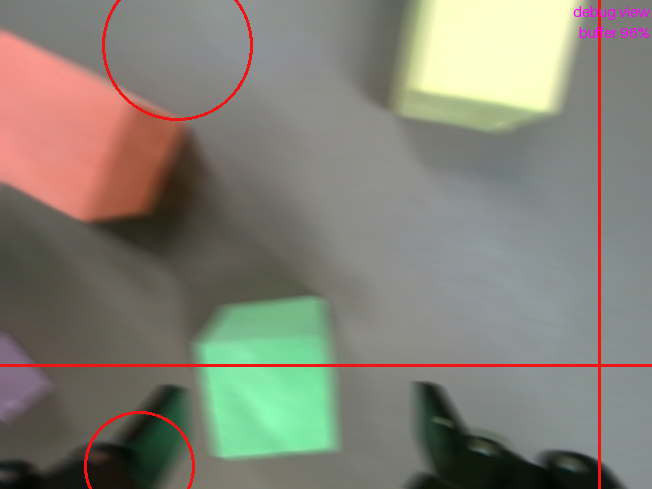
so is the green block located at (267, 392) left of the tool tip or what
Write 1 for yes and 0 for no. 1
